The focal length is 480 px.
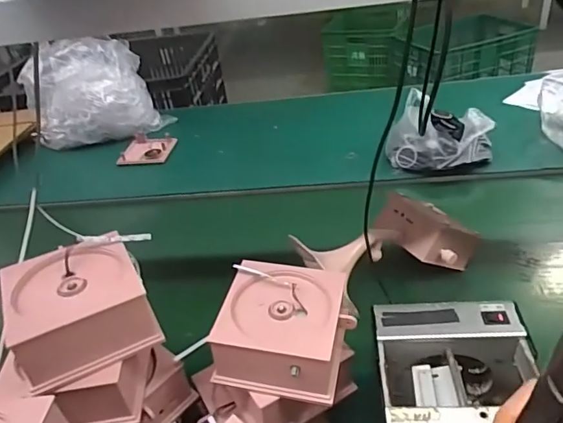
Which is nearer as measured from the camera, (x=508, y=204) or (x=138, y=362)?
(x=138, y=362)

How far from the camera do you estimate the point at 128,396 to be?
1.379 ft

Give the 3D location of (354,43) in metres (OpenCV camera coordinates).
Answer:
(0.397, -0.916, 2.621)

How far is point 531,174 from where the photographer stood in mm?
856

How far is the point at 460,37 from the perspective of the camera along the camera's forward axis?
8.078 feet

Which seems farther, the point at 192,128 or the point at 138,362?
the point at 192,128

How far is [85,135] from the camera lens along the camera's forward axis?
3.592ft

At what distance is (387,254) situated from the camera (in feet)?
2.124

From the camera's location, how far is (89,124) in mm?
1074

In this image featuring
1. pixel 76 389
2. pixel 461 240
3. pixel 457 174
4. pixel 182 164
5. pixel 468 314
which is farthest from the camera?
pixel 182 164

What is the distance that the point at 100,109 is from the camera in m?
1.074

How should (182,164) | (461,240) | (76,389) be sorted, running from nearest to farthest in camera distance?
(76,389) < (461,240) < (182,164)

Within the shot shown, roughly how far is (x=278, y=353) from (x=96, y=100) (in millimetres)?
872

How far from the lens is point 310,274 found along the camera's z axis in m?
0.456

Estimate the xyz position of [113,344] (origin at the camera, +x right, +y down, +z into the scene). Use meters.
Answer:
(-0.137, 0.108, 0.389)

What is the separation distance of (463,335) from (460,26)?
95.18 inches

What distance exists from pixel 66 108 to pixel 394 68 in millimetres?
1836

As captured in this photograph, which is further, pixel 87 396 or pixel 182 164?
pixel 182 164

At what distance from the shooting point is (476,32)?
96.50 inches

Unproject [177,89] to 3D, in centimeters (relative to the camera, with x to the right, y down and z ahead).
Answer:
(-26.5, -31.1, 122.7)

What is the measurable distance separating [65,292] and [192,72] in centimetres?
96.9

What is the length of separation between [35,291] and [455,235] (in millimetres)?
492

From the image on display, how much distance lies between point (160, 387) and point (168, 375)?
1.2 centimetres
